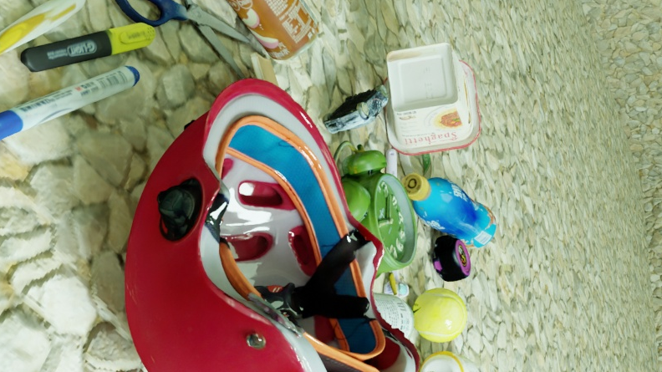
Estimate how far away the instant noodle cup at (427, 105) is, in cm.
91.5
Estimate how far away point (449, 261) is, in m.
0.999
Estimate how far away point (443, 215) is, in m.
0.974
